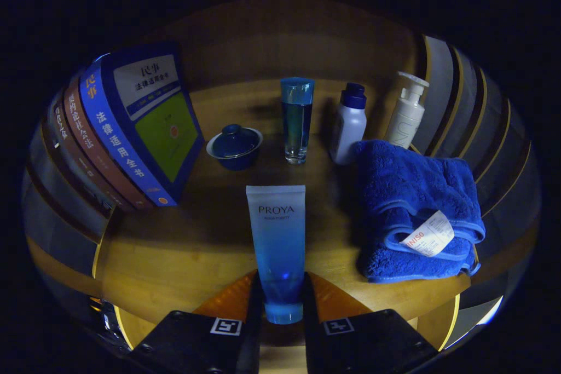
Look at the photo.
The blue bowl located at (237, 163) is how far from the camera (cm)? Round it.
That's 23 centimetres.
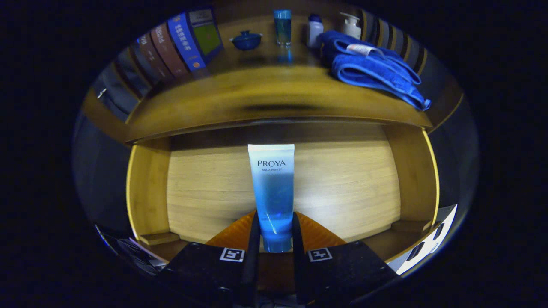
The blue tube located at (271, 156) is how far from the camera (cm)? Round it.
That's 10 centimetres.
